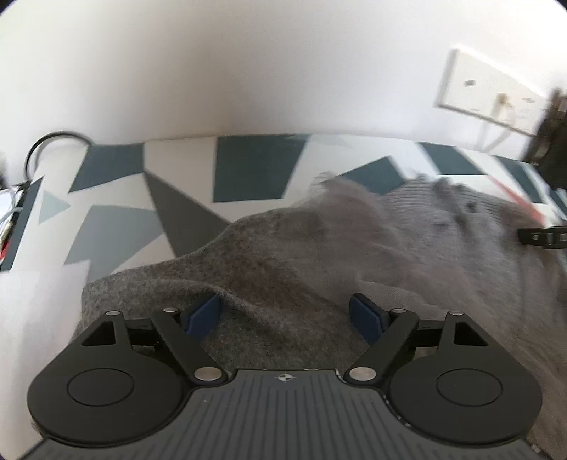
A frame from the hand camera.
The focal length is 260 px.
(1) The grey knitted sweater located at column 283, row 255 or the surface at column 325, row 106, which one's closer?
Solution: grey knitted sweater located at column 283, row 255
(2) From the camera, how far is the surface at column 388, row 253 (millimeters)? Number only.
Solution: 181
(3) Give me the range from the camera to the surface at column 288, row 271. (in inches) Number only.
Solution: 6
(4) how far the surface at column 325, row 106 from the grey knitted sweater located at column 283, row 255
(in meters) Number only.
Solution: 0.21
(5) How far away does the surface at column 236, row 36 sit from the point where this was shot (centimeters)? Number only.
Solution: 22
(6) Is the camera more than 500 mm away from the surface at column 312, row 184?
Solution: no
